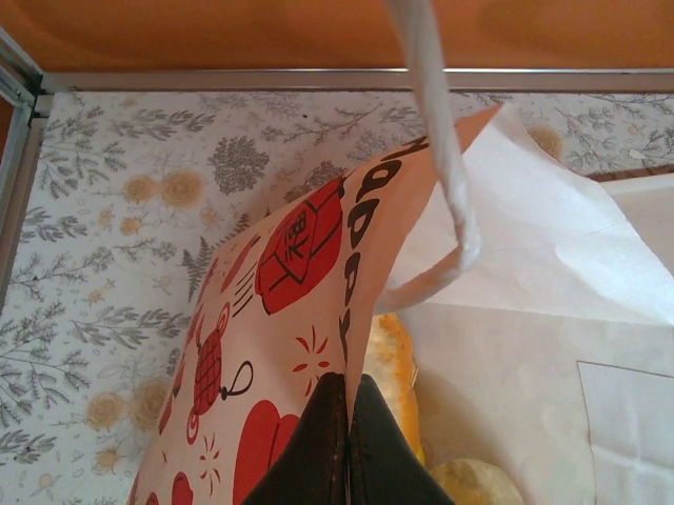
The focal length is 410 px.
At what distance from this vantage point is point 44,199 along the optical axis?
39.2cm

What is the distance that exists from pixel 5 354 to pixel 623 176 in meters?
0.588

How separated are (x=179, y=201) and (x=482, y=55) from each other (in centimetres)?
35.0

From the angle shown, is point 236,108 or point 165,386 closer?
point 165,386

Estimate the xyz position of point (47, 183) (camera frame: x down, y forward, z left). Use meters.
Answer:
(-0.066, 0.397, 0.283)

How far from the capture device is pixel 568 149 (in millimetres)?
405

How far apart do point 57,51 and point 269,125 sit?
246 millimetres

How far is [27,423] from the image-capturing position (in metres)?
0.335

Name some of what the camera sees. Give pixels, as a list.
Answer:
- white cord handle (443, 158)

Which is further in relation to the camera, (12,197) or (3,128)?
(3,128)

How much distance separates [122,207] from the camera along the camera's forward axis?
0.389 m

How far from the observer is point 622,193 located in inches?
15.10

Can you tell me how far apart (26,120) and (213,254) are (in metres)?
0.276

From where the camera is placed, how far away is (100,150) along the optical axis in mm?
407

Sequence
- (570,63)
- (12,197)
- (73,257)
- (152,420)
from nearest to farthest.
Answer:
(152,420) < (73,257) < (12,197) < (570,63)

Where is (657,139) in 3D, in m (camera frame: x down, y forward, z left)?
(-0.113, 0.407, -0.321)

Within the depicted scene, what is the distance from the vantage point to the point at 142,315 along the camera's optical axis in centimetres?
36.0

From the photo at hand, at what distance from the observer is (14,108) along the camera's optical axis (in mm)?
452
